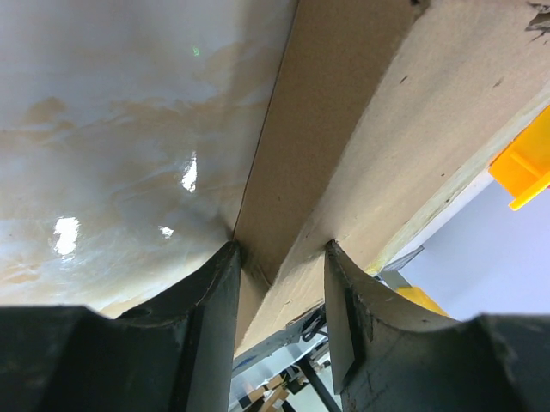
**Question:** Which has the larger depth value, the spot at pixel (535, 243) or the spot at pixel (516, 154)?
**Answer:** The spot at pixel (535, 243).

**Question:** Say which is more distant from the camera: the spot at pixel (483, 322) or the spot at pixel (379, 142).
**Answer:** The spot at pixel (379, 142).

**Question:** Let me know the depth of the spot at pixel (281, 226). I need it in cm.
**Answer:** Roughly 10.6 cm.

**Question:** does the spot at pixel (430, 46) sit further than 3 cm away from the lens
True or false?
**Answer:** True.

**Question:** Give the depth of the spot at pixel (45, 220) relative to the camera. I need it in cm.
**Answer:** Roughly 8.0 cm.

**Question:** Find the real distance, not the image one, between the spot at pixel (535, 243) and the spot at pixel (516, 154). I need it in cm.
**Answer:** Roughly 34.6 cm.

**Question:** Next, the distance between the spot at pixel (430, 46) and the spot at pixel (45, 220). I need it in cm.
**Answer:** Roughly 9.3 cm.

